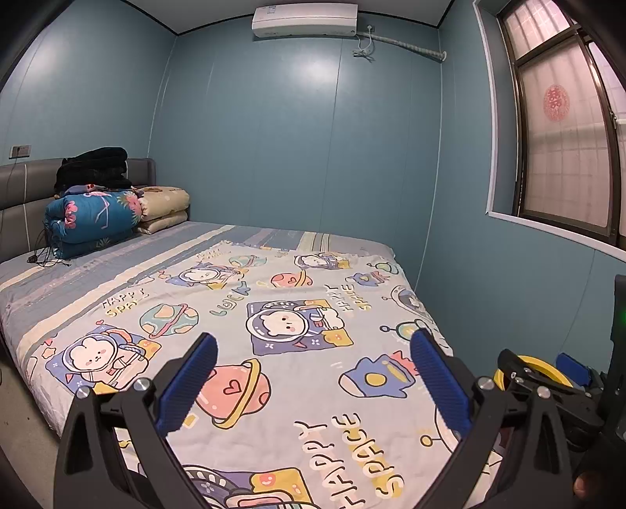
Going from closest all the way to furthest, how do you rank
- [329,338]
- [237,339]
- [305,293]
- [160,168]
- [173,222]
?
[237,339], [329,338], [305,293], [173,222], [160,168]

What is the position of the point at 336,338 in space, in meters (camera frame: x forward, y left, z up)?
(0.592, -0.059, -0.184)

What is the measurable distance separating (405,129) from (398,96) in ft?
0.985

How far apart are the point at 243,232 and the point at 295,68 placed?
57.29 inches

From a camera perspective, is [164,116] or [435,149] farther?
[164,116]

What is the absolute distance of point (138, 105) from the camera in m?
1.476

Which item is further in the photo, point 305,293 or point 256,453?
point 305,293

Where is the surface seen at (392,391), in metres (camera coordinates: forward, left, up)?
(0.418, -0.158, -0.251)

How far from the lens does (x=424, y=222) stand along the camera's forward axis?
5.716ft

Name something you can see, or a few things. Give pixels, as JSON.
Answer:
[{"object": "headboard", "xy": [23, 188]}, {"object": "air conditioner", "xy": [305, 19]}]

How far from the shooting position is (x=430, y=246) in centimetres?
168.8

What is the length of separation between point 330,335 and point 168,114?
251.2 centimetres

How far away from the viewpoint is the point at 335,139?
5.439 feet

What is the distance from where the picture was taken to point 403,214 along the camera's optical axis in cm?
175.3

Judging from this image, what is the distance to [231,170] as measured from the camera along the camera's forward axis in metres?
1.825

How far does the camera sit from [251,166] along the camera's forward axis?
1800 millimetres

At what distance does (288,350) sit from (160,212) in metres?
1.562

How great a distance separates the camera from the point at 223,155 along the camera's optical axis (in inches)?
70.66
